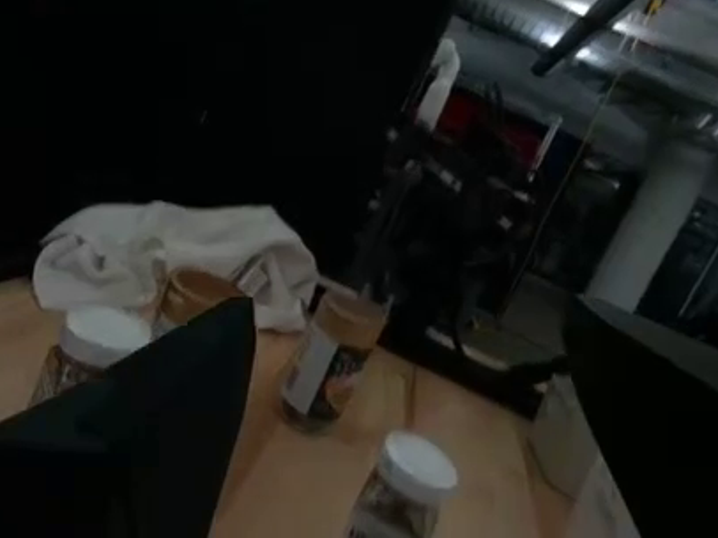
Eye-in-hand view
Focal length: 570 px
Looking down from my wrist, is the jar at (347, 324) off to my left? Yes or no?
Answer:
Yes.
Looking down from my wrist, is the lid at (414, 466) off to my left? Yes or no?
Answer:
No.
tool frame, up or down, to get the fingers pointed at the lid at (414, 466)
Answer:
Down.
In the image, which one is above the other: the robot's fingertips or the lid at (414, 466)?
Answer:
The robot's fingertips.
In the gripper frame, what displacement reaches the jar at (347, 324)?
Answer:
Left by 2.3 cm / down by 18.5 cm / forward by 32.3 cm.
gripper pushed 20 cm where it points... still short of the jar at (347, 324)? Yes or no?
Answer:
Yes.
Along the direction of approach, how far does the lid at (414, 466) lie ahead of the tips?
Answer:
Approx. 14.4 cm.
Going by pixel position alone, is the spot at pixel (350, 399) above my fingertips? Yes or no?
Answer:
No.
